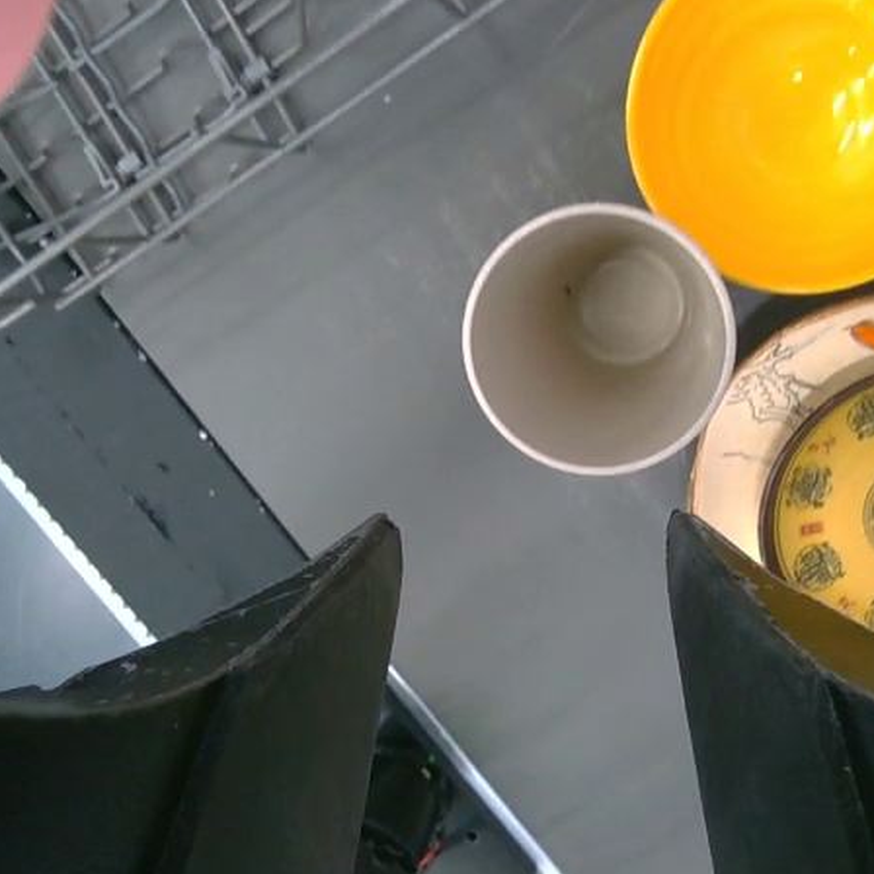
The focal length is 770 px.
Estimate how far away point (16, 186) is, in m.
0.40
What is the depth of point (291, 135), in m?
0.37
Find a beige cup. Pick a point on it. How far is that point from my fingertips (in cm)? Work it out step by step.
Where the fingertips would meet: at (532, 531), depth ≈ 14.9 cm
Beige cup: at (597, 338), depth ≈ 37.2 cm
Ahead = object depth − fingertip depth = 37.2 − 14.9 = 22.3 cm
Right of the fingertips ≈ 2.6 cm
Down from the fingertips ≈ -6.3 cm
Distance = √(ahead² + right² + down²) = √(22.3² + 2.6² + (-6.3)²) = 23.3 cm
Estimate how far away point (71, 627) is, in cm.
46.5
